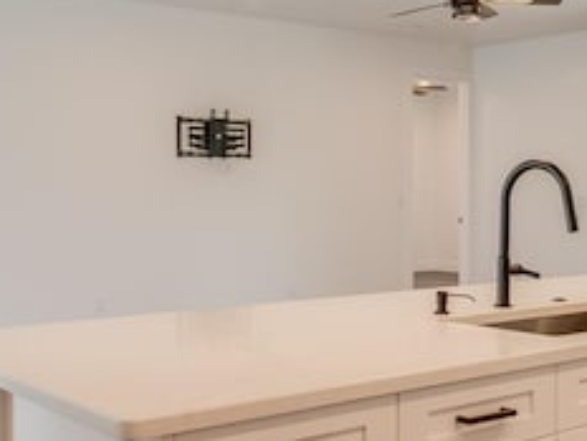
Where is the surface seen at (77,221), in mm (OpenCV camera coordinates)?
(-1632, 6, 7099)

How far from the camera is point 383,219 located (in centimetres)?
887

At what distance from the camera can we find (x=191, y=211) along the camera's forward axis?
7684mm

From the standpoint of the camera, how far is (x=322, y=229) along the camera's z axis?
8.47m

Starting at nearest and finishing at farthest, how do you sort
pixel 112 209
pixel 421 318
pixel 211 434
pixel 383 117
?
pixel 211 434, pixel 421 318, pixel 112 209, pixel 383 117

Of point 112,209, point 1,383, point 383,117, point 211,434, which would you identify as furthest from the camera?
point 383,117

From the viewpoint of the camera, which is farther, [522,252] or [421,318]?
[522,252]

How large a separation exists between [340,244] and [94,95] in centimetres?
271

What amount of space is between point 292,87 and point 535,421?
660 cm

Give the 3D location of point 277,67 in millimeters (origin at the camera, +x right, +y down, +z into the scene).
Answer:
(-134, -1364, 8137)

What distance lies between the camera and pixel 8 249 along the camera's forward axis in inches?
267

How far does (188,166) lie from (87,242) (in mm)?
1069

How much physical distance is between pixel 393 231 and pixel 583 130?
2.06 metres

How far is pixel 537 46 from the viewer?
8.84 metres

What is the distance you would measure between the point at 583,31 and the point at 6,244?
5.42 m

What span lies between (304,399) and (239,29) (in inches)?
264

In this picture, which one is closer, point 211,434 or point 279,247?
point 211,434

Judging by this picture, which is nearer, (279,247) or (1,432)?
(1,432)

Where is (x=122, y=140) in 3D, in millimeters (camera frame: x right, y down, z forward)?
(-1329, -631, 7296)

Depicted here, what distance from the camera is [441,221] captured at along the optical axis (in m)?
12.5

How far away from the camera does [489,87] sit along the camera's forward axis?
30.5 ft

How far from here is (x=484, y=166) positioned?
9.37m

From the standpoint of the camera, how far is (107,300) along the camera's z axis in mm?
7282
